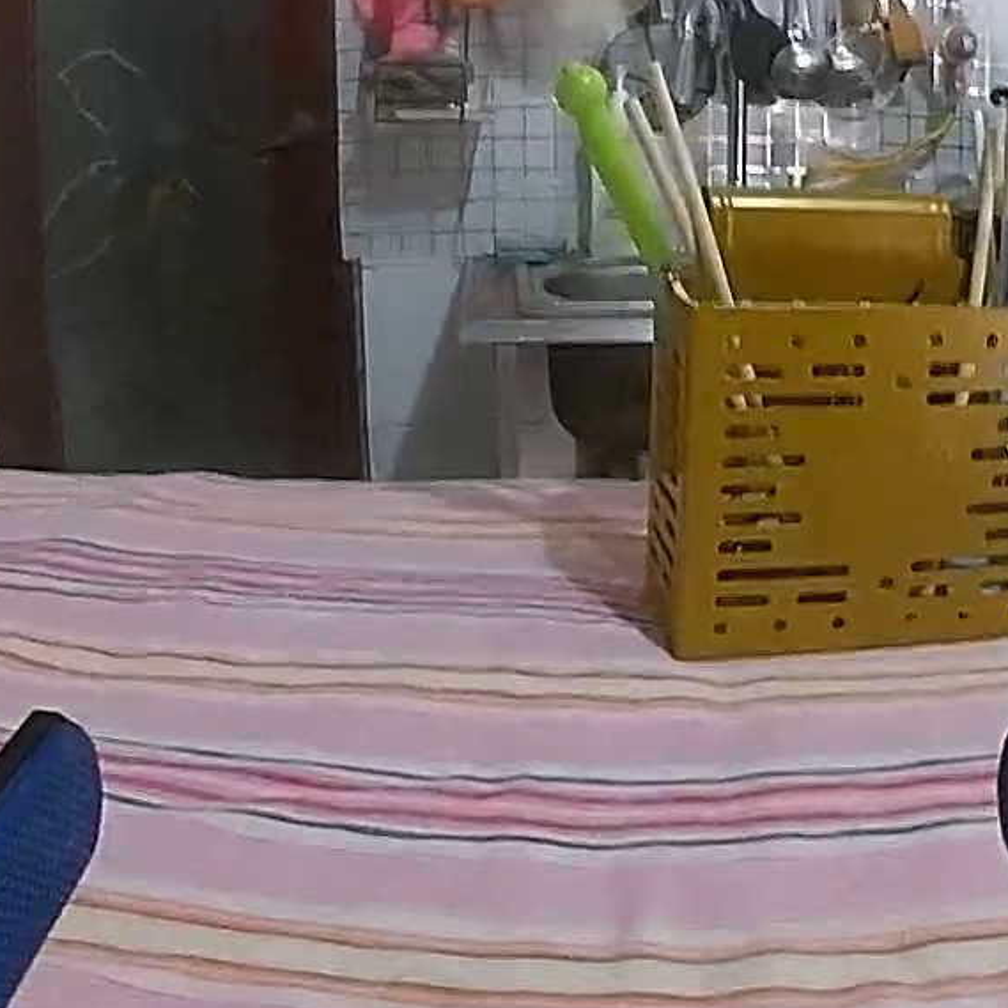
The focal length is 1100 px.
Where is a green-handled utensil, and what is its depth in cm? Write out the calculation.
Location: (628, 178)
Opposite edges: (567, 63), (674, 264)
Apparent span = √((674 − 567)² + (264 − 63)²) = 228 px
Physical span ≈ 8.3 cm
Depth = focal length × physical span ÷ apparent span = 1100 × 8.3 ÷ 228 = 40.0 cm
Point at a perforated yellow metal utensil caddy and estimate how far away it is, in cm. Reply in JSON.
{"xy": [854, 465], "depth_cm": 37.7}
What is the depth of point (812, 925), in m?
0.244
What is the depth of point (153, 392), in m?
1.718
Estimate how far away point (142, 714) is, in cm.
33.5
